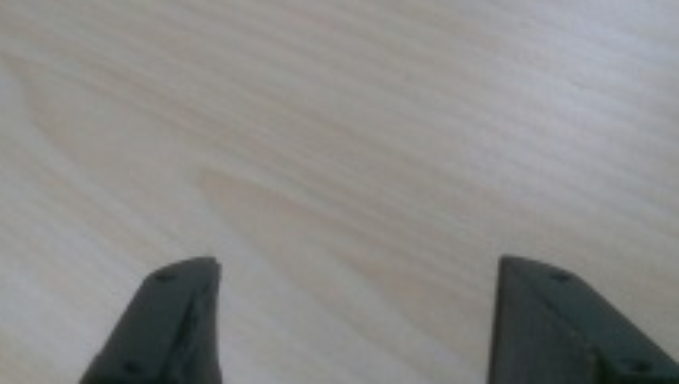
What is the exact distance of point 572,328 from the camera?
3.13 inches

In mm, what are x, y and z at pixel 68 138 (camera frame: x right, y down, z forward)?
(-78, -15, 197)

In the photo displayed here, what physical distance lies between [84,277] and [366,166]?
0.08 meters

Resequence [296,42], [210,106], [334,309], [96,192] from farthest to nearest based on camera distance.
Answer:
[296,42]
[210,106]
[96,192]
[334,309]

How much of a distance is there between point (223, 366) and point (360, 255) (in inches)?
1.72

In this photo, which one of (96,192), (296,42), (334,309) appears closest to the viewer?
(334,309)

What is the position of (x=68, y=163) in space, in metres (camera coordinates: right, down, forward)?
(-0.076, -0.008, 0.190)

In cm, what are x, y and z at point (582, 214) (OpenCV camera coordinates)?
(6.1, 0.6, 18.0)

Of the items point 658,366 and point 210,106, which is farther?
point 210,106

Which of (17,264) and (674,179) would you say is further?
(674,179)

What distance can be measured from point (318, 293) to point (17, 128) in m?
0.11

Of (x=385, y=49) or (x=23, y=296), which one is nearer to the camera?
(x=23, y=296)

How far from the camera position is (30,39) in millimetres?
226

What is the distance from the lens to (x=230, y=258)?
17.0 centimetres

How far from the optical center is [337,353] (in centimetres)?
15.3

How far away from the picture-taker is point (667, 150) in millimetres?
195

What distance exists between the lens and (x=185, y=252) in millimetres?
171

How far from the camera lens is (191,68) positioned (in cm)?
21.7

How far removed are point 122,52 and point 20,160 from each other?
51mm

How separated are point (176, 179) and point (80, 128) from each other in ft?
0.12

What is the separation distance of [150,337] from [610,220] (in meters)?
0.14

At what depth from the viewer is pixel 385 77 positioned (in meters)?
0.21

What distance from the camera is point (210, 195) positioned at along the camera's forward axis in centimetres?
18.3
